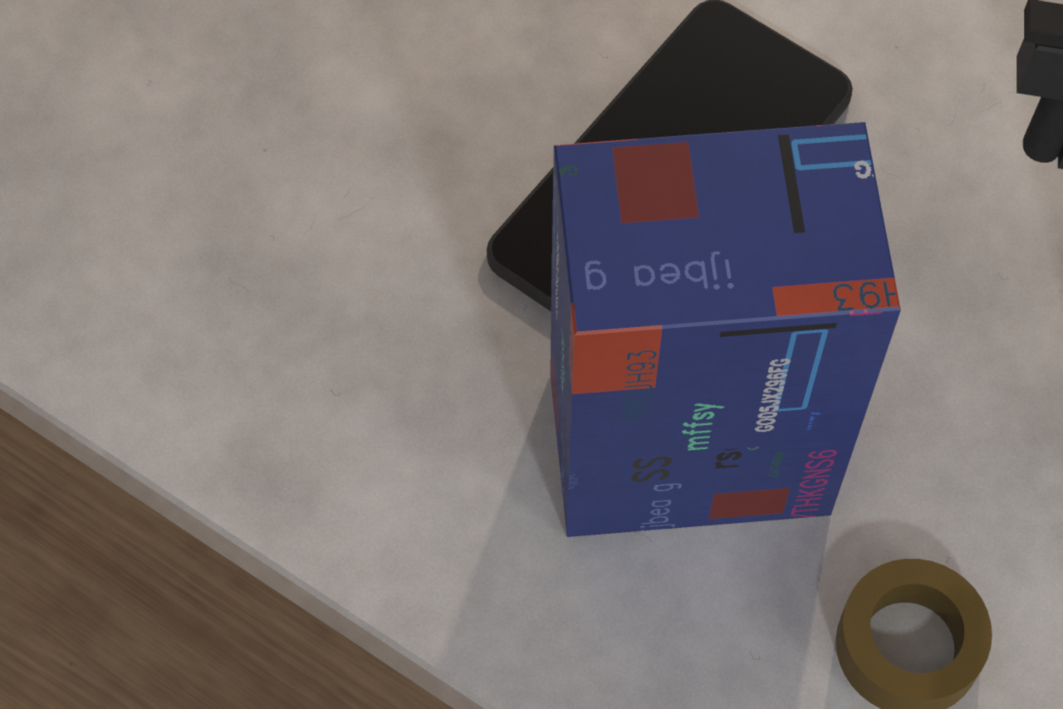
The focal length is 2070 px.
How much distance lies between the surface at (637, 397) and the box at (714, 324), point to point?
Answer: about 5.0 cm
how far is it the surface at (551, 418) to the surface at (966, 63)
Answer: about 22.9 cm
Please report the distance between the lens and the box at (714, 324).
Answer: about 59.9 cm
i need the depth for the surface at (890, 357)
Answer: about 77.2 cm
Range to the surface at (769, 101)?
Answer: about 81.3 cm
